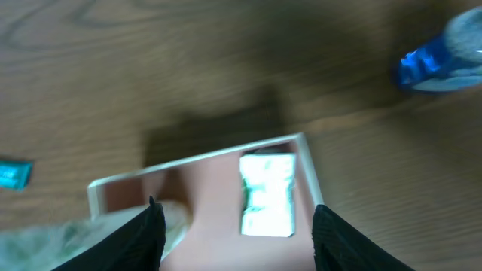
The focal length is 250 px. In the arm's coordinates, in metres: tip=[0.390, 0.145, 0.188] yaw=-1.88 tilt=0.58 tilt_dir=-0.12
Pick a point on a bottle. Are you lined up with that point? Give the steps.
Bottle: at (439, 68)
Going straight down, the gripper lands at: (259, 188)
Error right in the image ≈ 0.166 m
Error up in the image ≈ 0.112 m
Image right, in the arm's axes = (cos(yaw), sin(yaw)) = (cos(-1.88), sin(-1.88)) = (-0.304, -0.953)
Image up, in the arm's axes = (-sin(yaw), cos(yaw)) = (0.953, -0.304)
Move = error right × image right + error up × image up = 0.166 × (-0.304, -0.953) + 0.112 × (0.953, -0.304) = (0.056, -0.192) m
Goal = tip + move = (0.390, 0.145) + (0.056, -0.192) = (0.446, -0.047) m
Distance to move = √(0.056² + (-0.192)²) = 0.200 m
Lined up (within 0.02 m)? 0.200 ≥ 0.02, so no
